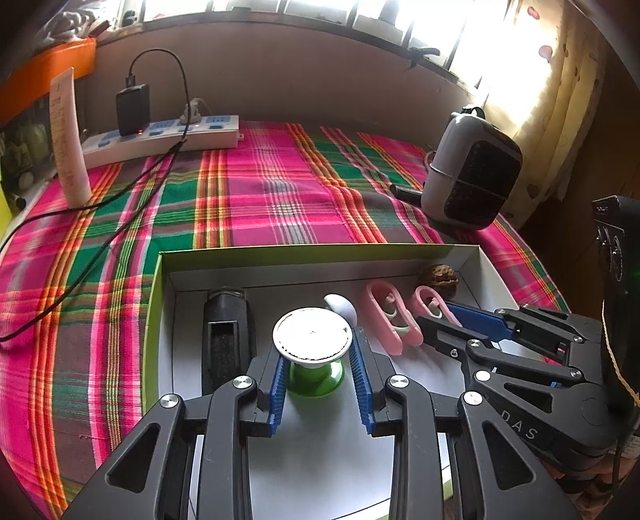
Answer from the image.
Operator: So how far away from us is the walnut near [437, 281] in this picture? [millimetres] No need to be exact.
Robot: 163
Operator: I'd like the distance from the camera to the white power strip near [160, 139]. [millimetres] No need to be exact.
Robot: 223
Operator: In three-dimensional space, how far apart are the black block near [226, 336] and the white power strip near [160, 139]? [millimetres] No need to be exact.
Robot: 273
Operator: I'd like the distance from the camera to pixel [454, 343]. [millimetres] No need to be exact.
Robot: 118
Operator: The black block near [226, 336] or pixel [515, 279]: which one is nearer the camera?
Robot: black block near [226, 336]
Operator: What is the distance between the walnut near [437, 281] and pixel [515, 279], measured point to point? [millimetres] No need to be exact.
Robot: 182
